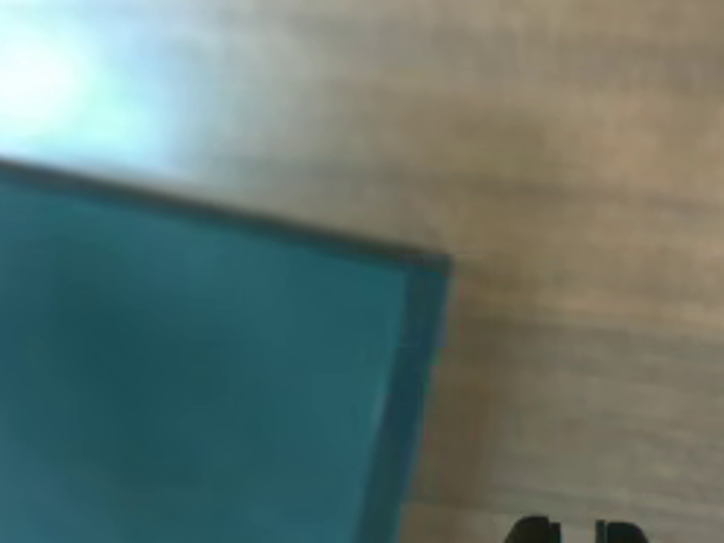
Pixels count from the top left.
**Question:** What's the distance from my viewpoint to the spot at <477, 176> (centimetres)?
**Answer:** 39.5 cm.

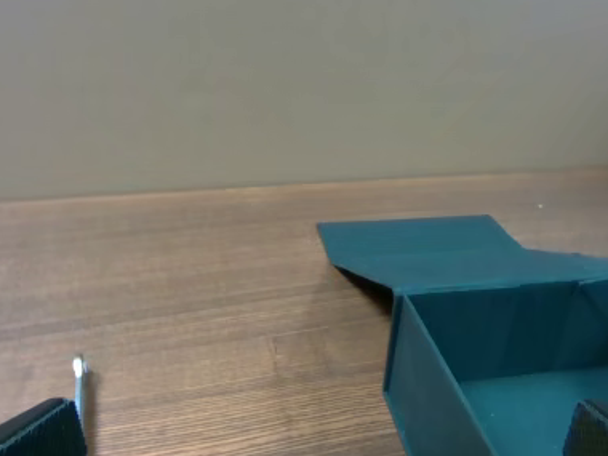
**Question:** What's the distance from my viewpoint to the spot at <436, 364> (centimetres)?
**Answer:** 25.7 cm.

